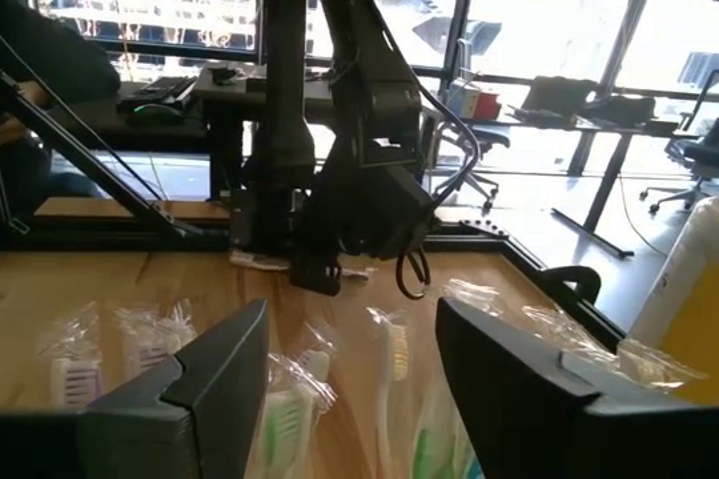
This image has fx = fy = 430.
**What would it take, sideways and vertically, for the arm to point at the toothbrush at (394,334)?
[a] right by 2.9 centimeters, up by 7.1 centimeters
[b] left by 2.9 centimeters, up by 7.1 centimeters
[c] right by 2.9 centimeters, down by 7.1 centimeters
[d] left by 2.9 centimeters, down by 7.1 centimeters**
[c] right by 2.9 centimeters, down by 7.1 centimeters

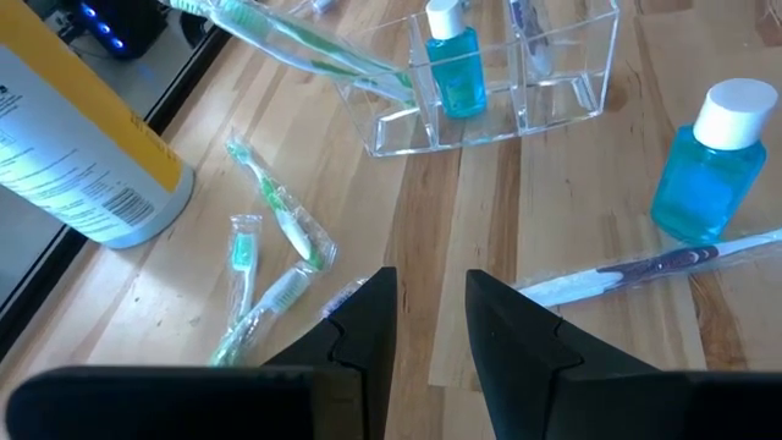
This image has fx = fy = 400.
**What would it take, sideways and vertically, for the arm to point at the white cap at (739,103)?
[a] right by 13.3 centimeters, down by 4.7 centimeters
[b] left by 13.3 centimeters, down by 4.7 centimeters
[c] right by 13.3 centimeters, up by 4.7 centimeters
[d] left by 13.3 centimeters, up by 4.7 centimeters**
[c] right by 13.3 centimeters, up by 4.7 centimeters

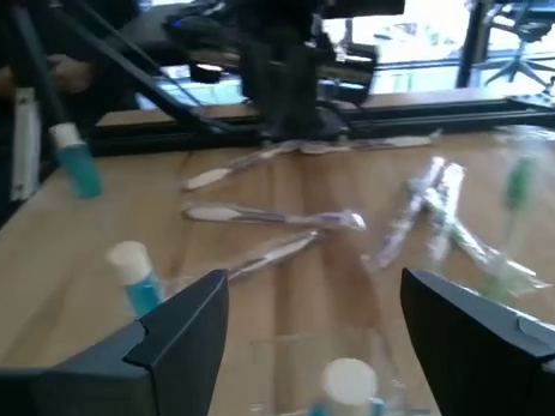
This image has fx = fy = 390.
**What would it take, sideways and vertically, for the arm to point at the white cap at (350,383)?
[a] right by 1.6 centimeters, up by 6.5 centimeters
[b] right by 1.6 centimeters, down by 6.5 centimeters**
[b] right by 1.6 centimeters, down by 6.5 centimeters

